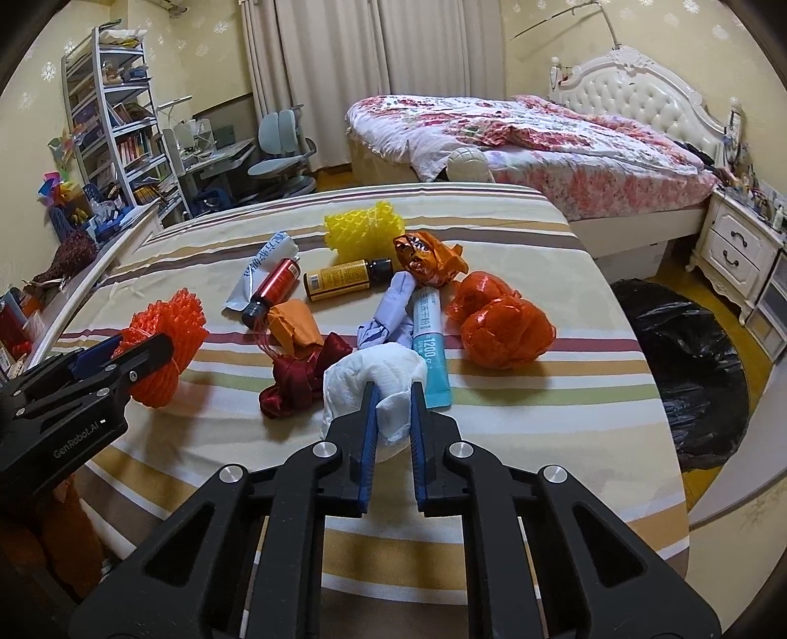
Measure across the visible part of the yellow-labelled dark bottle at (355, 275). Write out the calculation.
True span ≈ 7.0 cm
Edge pixels: (305, 288), (392, 267)
Span in pixels = √((392 - 305)² + (288 - 267)²) = 89 px
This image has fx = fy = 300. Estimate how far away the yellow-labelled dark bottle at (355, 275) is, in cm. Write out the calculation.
Depth = focal length × true span / span in pixels = 300 × 7.0 / 89 = 23.6 cm
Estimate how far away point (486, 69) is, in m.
2.21
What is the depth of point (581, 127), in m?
1.00
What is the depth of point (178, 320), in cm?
15.0
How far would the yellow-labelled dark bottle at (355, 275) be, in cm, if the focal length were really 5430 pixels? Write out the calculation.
Depth = focal length × true span / span in pixels = 5430 × 7.0 / 89 = 427.1 cm
